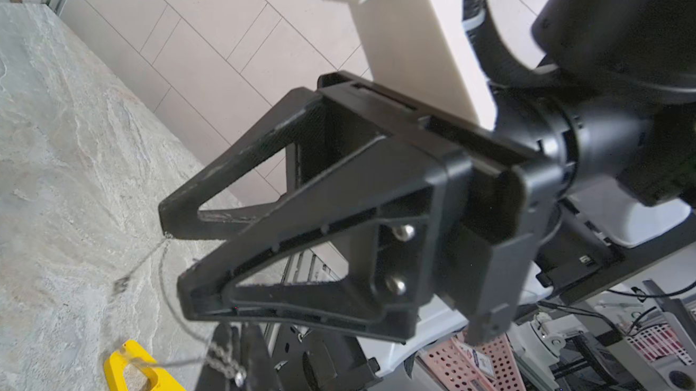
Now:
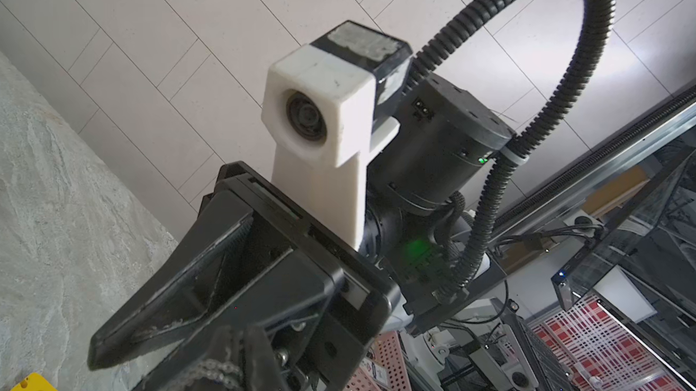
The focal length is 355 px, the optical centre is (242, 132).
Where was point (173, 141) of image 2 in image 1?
[246, 114]
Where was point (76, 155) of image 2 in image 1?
[153, 133]
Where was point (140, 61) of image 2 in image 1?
[209, 34]
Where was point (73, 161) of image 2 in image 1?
[151, 138]
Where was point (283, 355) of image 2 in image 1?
moved
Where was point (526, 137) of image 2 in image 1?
moved
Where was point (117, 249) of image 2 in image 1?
hidden
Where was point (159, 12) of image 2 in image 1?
out of view
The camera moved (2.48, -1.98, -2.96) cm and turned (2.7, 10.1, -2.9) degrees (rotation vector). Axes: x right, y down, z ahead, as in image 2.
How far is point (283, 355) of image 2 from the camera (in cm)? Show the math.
In image 1: it moved, so can't triangulate
Depth by eye ≈ 15.6 cm
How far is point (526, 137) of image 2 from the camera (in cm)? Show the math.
In image 1: it moved, so can't triangulate
Depth by eye ≈ 18.7 cm
